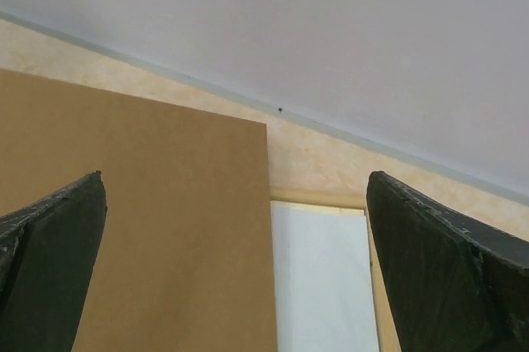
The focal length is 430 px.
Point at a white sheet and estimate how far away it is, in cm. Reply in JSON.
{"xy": [323, 277], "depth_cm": 49.9}
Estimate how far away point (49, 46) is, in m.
0.699
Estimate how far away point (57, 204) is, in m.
0.110
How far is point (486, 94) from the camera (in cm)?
53.5
